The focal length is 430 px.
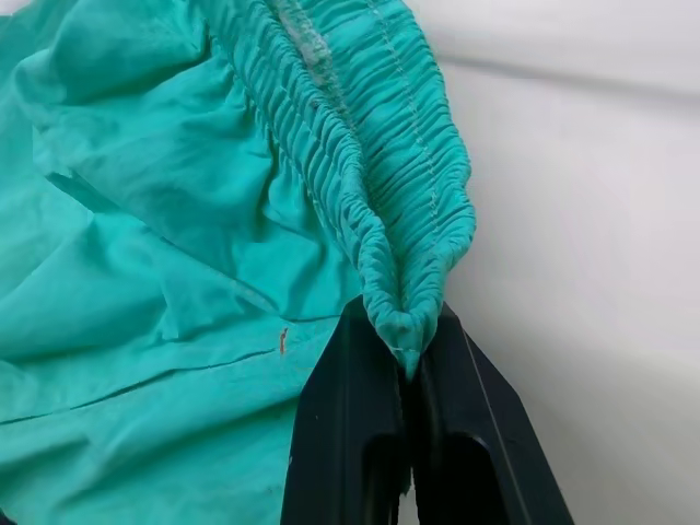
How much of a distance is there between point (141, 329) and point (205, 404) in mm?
36

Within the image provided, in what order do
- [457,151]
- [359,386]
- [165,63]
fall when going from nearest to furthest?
1. [359,386]
2. [457,151]
3. [165,63]

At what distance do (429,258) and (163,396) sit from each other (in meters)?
0.082

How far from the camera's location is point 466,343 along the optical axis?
0.066 meters

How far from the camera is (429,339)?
0.217 feet

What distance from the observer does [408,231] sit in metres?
0.086

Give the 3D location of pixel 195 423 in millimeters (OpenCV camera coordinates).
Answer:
(-38, 40, 105)

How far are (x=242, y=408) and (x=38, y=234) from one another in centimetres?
10.2

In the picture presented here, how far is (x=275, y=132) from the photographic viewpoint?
0.370ft

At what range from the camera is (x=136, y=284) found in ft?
0.408

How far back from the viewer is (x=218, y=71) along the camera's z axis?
12.1cm

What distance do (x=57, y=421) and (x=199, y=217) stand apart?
7.6 centimetres

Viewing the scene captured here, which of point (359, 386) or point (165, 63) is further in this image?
point (165, 63)

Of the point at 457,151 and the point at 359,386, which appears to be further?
the point at 457,151

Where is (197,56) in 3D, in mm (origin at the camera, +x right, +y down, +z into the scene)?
(-45, -62, 125)

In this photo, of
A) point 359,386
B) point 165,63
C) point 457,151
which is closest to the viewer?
point 359,386

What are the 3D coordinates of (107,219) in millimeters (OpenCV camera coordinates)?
(-75, -14, 133)

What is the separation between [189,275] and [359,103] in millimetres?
64

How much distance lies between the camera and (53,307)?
0.129 metres

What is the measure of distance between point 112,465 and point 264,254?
69 millimetres

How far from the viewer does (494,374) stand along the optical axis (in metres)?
0.064

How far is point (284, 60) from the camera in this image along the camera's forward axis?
10.5 centimetres
